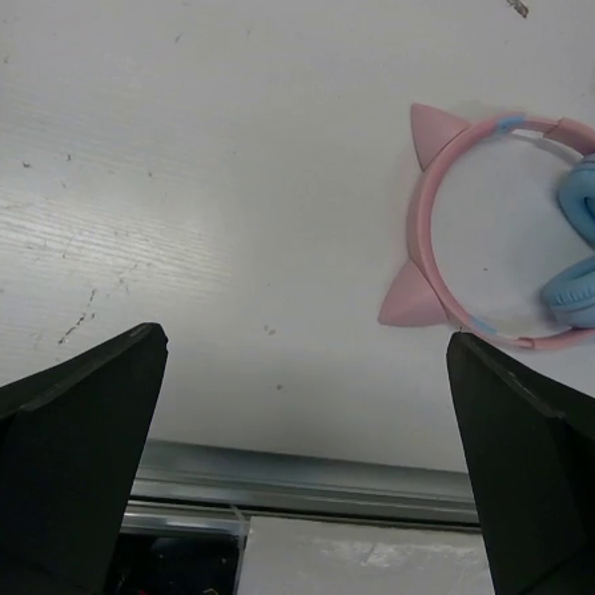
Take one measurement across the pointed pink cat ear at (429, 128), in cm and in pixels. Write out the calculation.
Physical size ≈ 3.8 cm
Endpoints: (411, 109), (445, 145)
Size in pixels = √((445 - 411)² + (145 - 109)²) = 50 px
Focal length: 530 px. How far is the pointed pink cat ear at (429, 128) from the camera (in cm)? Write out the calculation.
Distance from the camera = focal length × physical size / size in pixels = 530 × 3.8 / 50 = 40.3 cm
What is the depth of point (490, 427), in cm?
10.9
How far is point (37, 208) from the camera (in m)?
0.331
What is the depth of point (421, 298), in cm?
39.3
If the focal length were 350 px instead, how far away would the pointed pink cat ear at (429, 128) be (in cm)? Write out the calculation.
Distance from the camera = focal length × physical size / size in pixels = 350 × 3.8 / 50 = 26.6 cm
